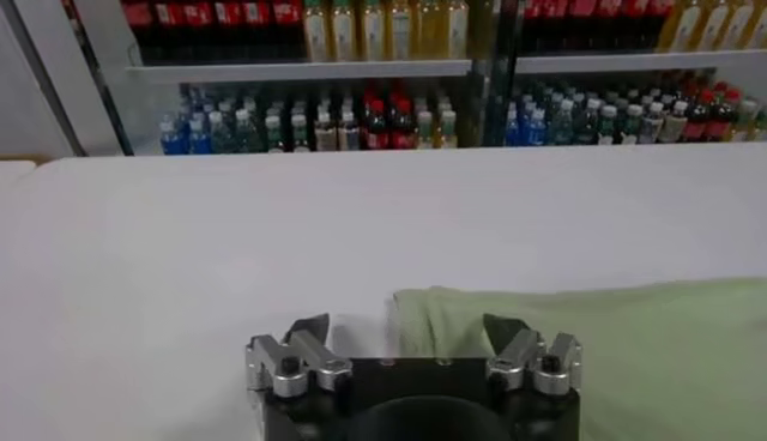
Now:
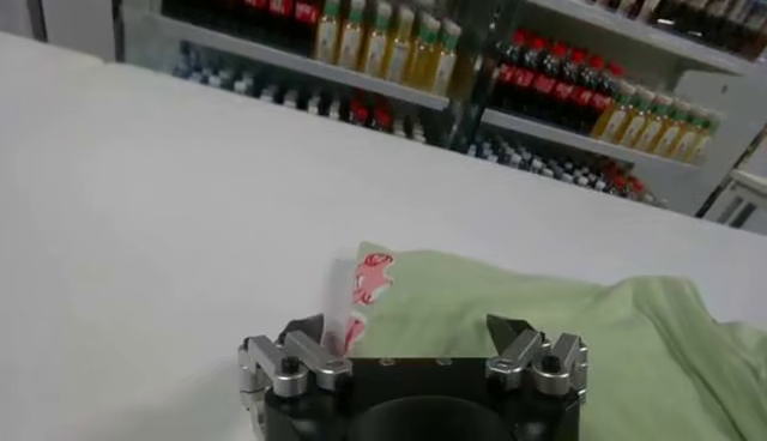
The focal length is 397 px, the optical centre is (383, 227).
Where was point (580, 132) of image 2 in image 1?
[642, 49]
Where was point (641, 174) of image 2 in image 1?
[731, 76]
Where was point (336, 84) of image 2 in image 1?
[342, 80]
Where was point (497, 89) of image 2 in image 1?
[526, 29]
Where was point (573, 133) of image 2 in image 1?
[632, 54]
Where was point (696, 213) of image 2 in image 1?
out of view
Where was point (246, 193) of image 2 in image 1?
[199, 334]
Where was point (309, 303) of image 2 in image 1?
out of view
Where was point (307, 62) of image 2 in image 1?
[304, 67]
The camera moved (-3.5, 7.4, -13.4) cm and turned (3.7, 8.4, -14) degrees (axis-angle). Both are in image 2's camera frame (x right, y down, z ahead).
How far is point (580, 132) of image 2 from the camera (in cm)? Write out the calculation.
In image 1: (642, 49)
Lens distortion: small
Without the rotation = (642, 49) rotated by (-3.7, -8.4, 14) degrees = (590, 146)
Shift in y = 146 - 132 = 14 px
Pixels from centre = 146 - 227 = -81 px
Depth = (focal length * move down - pixels from centre * move ahead) / shift = (397 * 7.4 - (-81) * (-13.4)) / 14 = (2937.8 - 1085.4) / 14 = 1852.4 / 14 = 132.3 cm
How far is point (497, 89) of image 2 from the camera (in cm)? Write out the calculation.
In image 1: (526, 29)
Lens distortion: small
Without the rotation = (526, 29) rotated by (-3.7, -8.4, 14) degrees = (498, 99)
Shift in y = 99 - 89 = 10 px
Pixels from centre = 99 - 227 = -128 px
Depth = (focal length * move down - pixels from centre * move ahead) / shift = (397 * 7.4 - (-128) * (-13.4)) / 10 = (2937.8 - 1715.2) / 10 = 1222.6 / 10 = 122.3 cm
